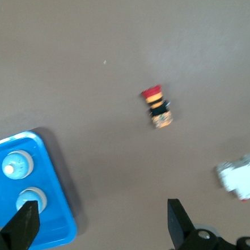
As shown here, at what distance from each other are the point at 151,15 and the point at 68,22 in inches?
6.55

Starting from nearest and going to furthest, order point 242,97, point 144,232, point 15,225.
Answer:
point 15,225, point 242,97, point 144,232

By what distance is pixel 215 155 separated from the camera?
0.45 meters

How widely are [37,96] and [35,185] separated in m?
0.20

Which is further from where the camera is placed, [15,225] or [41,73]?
[41,73]

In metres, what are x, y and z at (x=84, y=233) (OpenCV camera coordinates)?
(-0.095, 0.252, 0.503)

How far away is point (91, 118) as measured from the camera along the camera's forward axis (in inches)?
18.21

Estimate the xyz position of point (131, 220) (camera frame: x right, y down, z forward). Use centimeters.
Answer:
(1.5, 21.2, 48.5)

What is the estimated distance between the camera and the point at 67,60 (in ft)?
1.48

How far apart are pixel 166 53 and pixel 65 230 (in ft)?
1.44

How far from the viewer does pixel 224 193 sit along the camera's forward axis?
1.493ft

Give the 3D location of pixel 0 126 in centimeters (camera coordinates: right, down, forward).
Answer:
(-28.2, 0.3, 48.6)

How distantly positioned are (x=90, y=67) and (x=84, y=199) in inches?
11.42

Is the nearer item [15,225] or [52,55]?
[15,225]

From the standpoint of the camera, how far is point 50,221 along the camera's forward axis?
19.90 inches

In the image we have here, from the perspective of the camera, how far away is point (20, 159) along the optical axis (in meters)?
0.46

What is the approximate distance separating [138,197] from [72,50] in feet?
1.11

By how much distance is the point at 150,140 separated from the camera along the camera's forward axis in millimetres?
455

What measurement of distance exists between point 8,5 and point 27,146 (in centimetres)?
30.2

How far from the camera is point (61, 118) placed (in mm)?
469

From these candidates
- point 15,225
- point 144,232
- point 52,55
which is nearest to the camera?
point 15,225

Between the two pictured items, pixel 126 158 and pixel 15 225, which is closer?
pixel 15 225

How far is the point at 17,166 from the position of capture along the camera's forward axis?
0.45m
